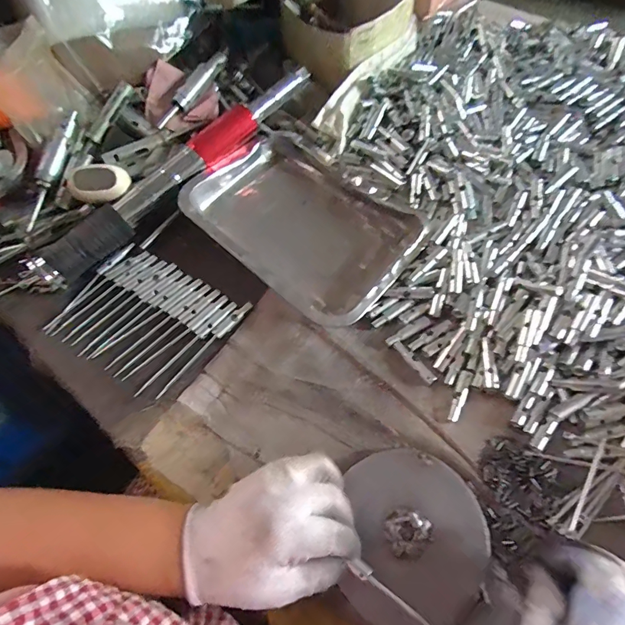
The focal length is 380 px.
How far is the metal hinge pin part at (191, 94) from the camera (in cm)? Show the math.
Endpoints: (226, 49), (158, 129)
True size ≈ 13.2 cm
Apparent size = √((226 − 158)² + (129 − 49)²) = 105 px
Depth = focal length × true size ÷ apparent size = 380 × 13.2 ÷ 105 = 47.8 cm
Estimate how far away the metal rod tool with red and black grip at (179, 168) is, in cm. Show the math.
Endpoints: (20, 288), (308, 76)
True size ≈ 42.3 cm
Apparent size = √((308 − 20)² + (288 − 76)²) = 358 px
Depth = focal length × true size ÷ apparent size = 380 × 42.3 ÷ 358 = 44.9 cm
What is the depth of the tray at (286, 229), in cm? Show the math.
Endpoints: (196, 176), (368, 310)
True size ≈ 25.2 cm
Apparent size = √((368 − 196)² + (310 − 176)²) = 218 px
Depth = focal length × true size ÷ apparent size = 380 × 25.2 ÷ 218 = 43.9 cm
